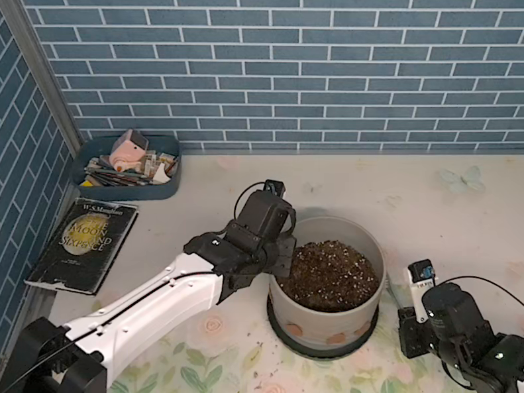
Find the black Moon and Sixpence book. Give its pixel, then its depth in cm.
(79, 253), 102.5 cm
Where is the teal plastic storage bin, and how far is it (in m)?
(159, 177), 1.114 m
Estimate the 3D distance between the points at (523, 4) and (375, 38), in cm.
29.4
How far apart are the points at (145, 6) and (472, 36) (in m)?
0.674
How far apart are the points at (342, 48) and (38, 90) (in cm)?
67.8
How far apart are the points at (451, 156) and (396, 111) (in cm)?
22.3
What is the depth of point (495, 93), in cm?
114.0
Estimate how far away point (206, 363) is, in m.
0.894
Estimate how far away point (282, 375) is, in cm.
88.2
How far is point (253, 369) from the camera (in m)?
0.886
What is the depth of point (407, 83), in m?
1.110
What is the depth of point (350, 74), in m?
1.087
